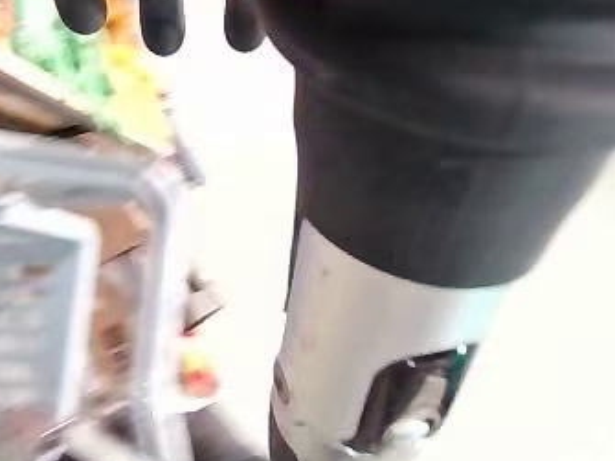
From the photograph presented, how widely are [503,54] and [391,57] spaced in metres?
0.01

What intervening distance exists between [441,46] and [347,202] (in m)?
0.02

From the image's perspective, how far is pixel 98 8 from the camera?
0.518 ft

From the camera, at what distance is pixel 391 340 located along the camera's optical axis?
0.08 m

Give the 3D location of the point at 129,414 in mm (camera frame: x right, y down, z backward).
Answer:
(-53, 54, -163)

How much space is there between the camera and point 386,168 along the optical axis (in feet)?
0.22

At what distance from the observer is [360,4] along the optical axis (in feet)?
0.19

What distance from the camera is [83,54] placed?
65.8 centimetres

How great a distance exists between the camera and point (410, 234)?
7.2cm

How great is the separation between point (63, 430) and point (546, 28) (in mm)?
151

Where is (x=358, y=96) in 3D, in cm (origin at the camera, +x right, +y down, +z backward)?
(0.6, -1.5, -6.2)

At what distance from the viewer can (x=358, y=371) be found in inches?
3.46

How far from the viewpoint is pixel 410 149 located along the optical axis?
65 millimetres

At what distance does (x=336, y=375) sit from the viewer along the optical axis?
0.09 m

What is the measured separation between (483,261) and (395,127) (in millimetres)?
22

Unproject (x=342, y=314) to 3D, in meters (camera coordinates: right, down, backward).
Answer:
(0.005, 0.012, -0.083)
